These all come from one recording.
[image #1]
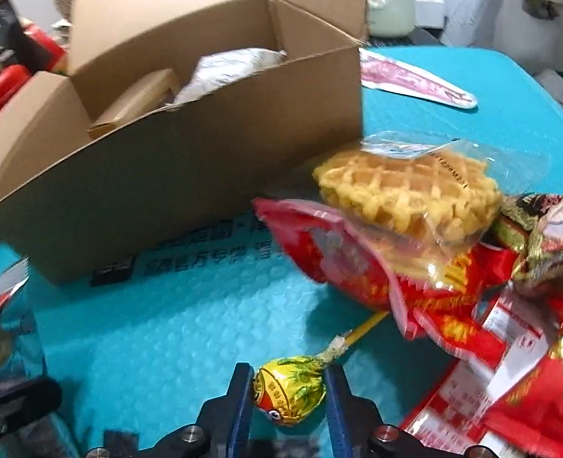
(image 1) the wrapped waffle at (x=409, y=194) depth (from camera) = 4.4 inches.
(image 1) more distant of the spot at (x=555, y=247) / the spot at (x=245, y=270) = The spot at (x=245, y=270).
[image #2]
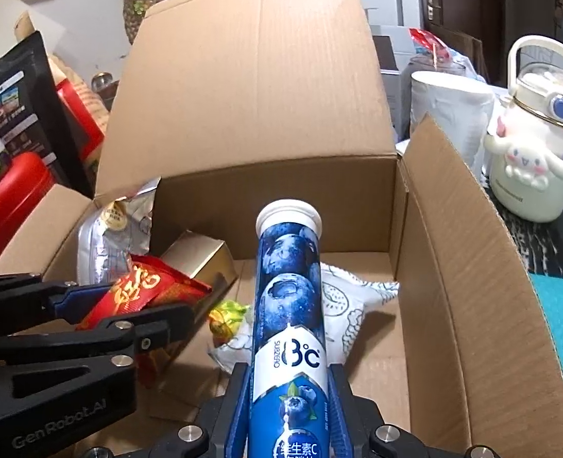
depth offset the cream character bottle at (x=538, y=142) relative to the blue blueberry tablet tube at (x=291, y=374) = 4.5 inches.
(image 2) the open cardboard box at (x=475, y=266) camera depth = 3.6 inches.
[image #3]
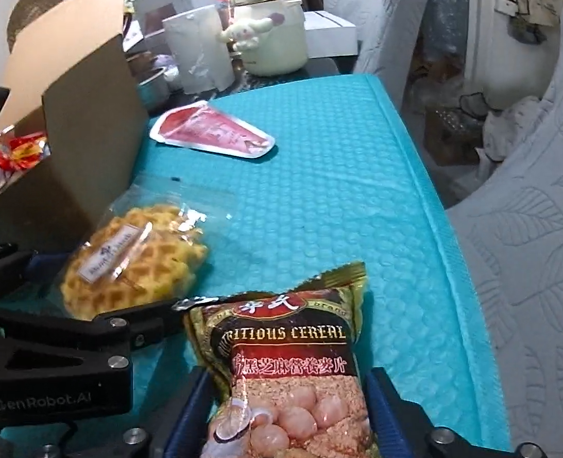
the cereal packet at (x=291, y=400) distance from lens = 3.2 inches.
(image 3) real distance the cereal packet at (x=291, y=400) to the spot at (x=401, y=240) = 4.1 inches.
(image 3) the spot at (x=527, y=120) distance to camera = 39.8 inches.
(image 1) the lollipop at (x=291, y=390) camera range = 3.8 inches.
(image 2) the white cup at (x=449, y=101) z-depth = 9.0 inches.
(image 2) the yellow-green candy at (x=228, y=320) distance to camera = 7.5 inches.
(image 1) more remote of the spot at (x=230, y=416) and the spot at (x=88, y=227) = The spot at (x=88, y=227).
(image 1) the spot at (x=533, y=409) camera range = 2.8 inches.
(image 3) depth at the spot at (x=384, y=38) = 15.0 inches.
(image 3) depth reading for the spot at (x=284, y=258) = 6.6 inches.
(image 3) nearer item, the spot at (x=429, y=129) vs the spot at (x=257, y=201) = The spot at (x=257, y=201).
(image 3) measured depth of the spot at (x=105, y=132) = 9.0 inches.
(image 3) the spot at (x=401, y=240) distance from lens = 6.1 inches.
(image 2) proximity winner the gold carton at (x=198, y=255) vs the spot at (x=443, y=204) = The spot at (x=443, y=204).
